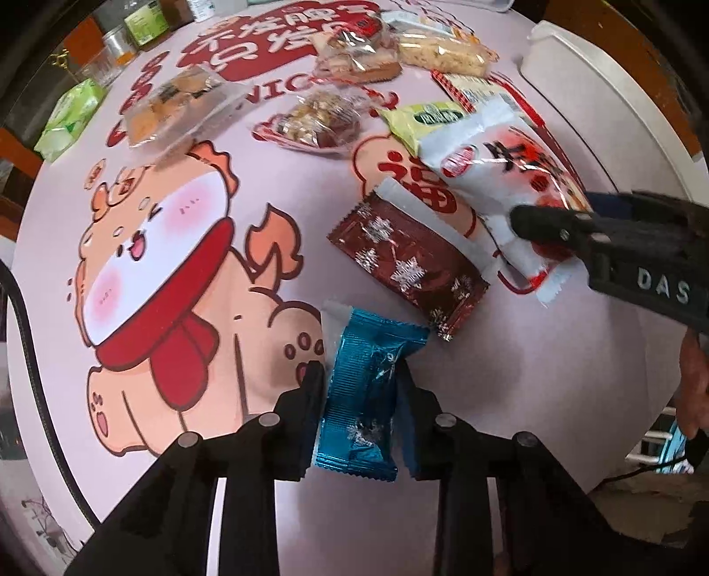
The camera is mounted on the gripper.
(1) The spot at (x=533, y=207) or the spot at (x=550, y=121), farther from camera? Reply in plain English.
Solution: Comparing how far the spot at (x=533, y=207) and the spot at (x=550, y=121) are from the camera, the farther is the spot at (x=550, y=121).
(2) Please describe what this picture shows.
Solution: A black gripper is positioned over a pale pink table decorated with a cartoon animal and red Chinese characters, on which several individually wrapped snacks are scattered.
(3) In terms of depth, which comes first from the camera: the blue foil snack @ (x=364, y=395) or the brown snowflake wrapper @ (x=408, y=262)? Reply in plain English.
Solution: Of the brown snowflake wrapper @ (x=408, y=262) and the blue foil snack @ (x=364, y=395), the one nearer the lens is the blue foil snack.
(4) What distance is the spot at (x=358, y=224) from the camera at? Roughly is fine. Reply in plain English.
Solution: The scene depth at the spot at (x=358, y=224) is 138 millimetres.
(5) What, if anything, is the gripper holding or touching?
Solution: A blue foil-wrapped snack
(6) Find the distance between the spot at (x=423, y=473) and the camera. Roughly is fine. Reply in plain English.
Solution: Looking through the camera, the spot at (x=423, y=473) is about 60 millimetres away.
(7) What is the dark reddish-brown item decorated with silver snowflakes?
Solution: A snack packet
